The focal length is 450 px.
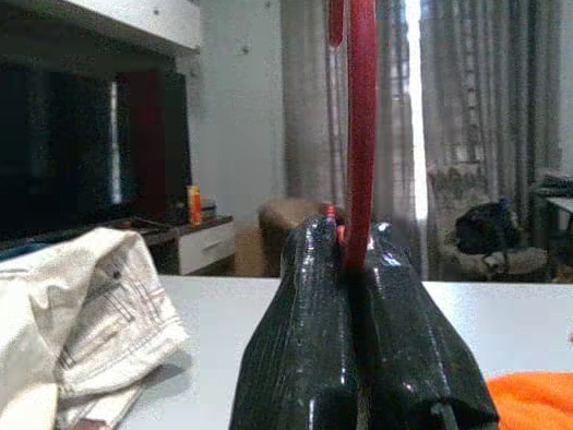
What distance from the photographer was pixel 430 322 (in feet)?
0.211

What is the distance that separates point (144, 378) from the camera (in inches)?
18.72

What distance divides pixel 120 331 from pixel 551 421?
0.400 meters

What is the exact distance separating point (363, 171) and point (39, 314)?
0.411 m

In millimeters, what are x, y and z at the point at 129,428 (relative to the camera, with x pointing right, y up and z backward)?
(-136, -185, -389)

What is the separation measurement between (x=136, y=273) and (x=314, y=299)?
1.542ft

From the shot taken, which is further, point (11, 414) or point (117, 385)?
point (117, 385)

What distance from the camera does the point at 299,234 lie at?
0.278 ft

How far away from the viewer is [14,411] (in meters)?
0.336

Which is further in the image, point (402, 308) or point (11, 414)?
point (11, 414)

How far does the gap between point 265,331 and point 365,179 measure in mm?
27

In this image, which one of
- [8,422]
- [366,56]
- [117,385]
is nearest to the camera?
[366,56]

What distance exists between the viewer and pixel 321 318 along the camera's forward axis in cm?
6.5

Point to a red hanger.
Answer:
(361, 114)

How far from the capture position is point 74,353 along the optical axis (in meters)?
0.445

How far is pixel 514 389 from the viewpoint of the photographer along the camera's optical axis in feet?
1.081

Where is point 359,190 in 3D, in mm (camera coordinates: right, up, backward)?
(11, 4, -68)

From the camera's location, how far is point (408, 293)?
0.225 ft
